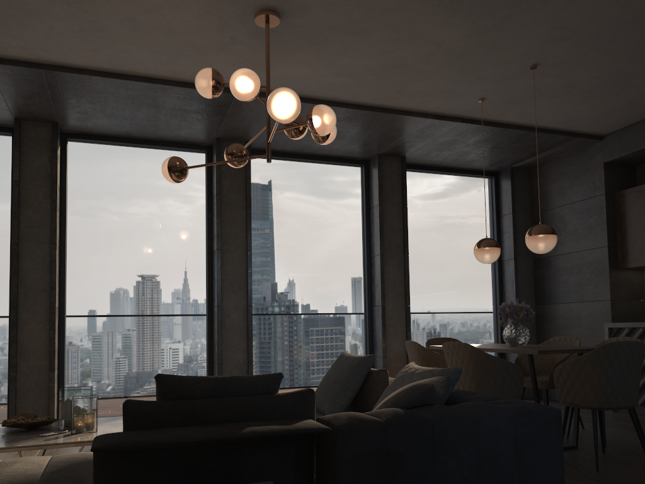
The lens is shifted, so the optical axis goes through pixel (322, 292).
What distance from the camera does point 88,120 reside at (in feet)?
17.7

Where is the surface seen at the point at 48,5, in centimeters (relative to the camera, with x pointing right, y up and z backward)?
(-176, 185, -358)

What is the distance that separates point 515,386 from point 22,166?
4850 mm

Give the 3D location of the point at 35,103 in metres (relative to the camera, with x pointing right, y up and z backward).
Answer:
(-2.56, 1.70, -4.97)

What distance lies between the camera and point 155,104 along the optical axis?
5.06m

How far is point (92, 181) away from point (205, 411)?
439 cm

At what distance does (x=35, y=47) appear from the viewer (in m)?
4.10

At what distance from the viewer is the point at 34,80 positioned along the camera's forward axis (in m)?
4.53

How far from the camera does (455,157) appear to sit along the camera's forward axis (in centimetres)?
682

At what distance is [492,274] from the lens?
741 cm

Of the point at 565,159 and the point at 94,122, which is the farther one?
the point at 565,159

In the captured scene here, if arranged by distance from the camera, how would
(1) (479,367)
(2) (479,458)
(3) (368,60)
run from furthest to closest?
(3) (368,60)
(1) (479,367)
(2) (479,458)

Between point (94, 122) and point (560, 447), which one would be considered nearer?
point (560, 447)

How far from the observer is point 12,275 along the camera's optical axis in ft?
17.1

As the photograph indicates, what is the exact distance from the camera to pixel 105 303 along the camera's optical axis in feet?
18.9

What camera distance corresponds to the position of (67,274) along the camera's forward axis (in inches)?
222

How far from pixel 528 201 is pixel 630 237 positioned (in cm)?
154

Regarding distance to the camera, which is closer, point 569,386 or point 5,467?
point 5,467

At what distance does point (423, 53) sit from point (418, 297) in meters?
3.34

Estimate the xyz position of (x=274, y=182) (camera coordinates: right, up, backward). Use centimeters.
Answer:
(-56, 128, -646)

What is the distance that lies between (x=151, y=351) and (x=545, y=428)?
442 cm

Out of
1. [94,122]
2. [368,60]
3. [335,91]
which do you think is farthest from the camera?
[94,122]

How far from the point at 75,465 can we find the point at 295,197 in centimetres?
461
